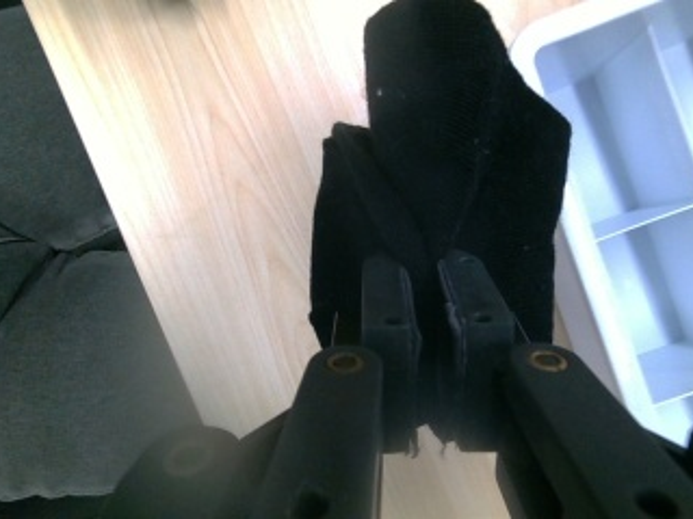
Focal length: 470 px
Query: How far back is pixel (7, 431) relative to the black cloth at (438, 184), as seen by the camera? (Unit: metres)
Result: Just about 0.235m.
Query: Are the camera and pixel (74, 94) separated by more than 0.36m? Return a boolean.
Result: false
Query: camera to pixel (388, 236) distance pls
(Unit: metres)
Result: Looks like 0.108m.
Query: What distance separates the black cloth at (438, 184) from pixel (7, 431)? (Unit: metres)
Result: Just about 0.376m.
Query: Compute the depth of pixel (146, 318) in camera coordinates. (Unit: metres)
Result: Roughly 0.353m from the viewpoint.
